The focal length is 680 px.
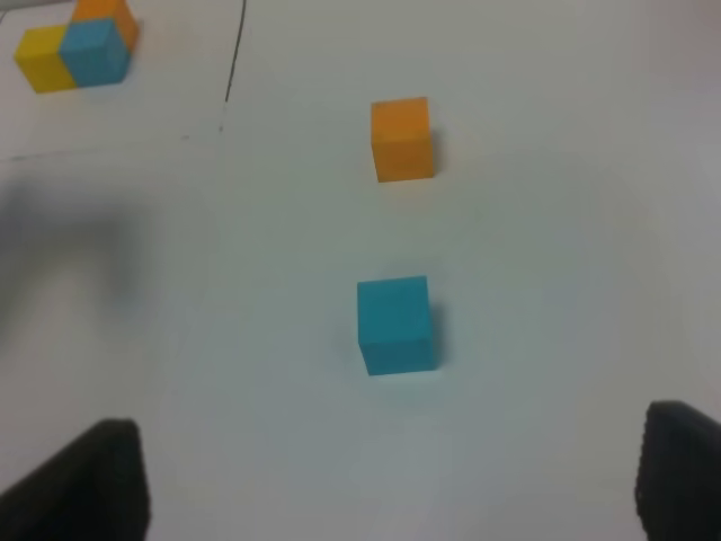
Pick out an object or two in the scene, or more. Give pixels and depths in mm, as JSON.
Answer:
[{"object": "template", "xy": [78, 46], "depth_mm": 577}]

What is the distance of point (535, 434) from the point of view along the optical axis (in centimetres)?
36.4

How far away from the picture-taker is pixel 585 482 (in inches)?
13.59

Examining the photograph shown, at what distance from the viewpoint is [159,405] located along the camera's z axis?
40.7 centimetres

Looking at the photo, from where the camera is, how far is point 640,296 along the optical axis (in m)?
0.409

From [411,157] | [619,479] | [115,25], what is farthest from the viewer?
[115,25]

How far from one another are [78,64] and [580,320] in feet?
1.507

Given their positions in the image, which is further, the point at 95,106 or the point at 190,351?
the point at 95,106

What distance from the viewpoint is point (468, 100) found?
0.535 m

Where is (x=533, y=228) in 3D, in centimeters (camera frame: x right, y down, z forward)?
(11.1, -2.8, 45.0)

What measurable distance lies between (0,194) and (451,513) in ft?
1.354

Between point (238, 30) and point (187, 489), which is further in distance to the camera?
point (238, 30)

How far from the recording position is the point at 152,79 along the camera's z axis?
606mm

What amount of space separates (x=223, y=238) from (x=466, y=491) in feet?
0.796

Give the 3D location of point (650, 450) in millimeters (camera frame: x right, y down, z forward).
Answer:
(48, 30, 115)

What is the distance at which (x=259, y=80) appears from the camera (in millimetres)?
590

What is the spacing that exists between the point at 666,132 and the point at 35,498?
19.33 inches

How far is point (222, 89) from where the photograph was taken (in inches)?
23.20
